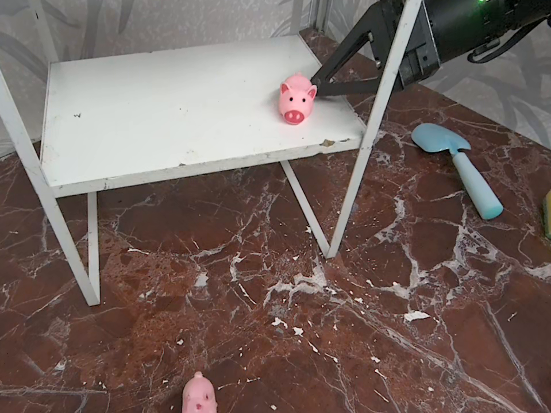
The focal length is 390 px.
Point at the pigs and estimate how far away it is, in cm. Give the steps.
Pixel: (296, 103)
Endpoints: (290, 124), (301, 74)
Apparent size = √((301 − 290)² + (124 − 74)²) = 51 px
Real size ≈ 4.4 cm
Depth = focal length × real size / apparent size = 390 × 4.4 / 51 = 33.6 cm
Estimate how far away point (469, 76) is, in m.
0.712
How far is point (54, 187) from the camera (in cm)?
31.2
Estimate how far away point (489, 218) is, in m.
0.505
